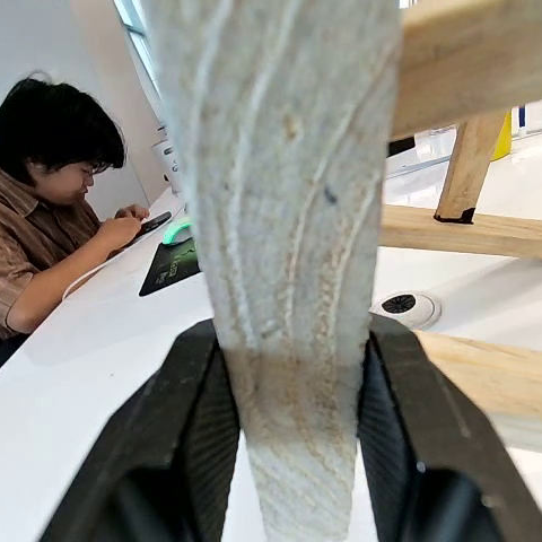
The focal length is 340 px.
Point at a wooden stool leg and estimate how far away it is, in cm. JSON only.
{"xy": [475, 141], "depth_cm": 22.7}
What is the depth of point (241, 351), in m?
0.07
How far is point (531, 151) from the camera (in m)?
0.47
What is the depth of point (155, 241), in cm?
81.2
